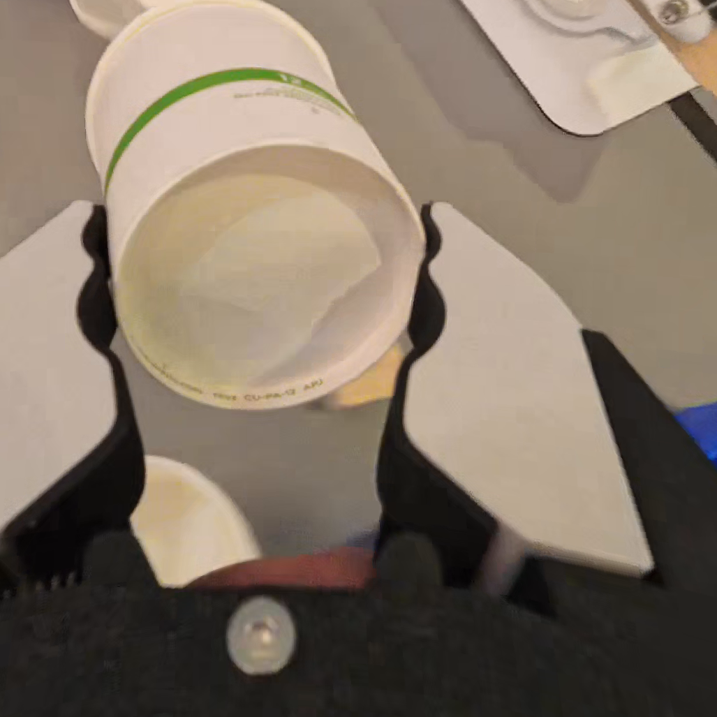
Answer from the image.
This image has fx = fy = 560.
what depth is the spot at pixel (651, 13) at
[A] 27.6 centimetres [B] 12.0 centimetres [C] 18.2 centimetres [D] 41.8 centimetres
A
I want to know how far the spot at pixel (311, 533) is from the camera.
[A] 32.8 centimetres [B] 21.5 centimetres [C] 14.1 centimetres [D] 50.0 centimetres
A
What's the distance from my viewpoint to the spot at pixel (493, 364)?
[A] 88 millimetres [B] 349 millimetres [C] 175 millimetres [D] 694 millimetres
A
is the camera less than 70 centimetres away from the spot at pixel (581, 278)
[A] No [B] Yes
B
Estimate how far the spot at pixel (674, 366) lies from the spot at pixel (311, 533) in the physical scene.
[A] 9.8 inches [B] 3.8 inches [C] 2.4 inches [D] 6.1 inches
A
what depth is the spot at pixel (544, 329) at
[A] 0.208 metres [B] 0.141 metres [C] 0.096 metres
C
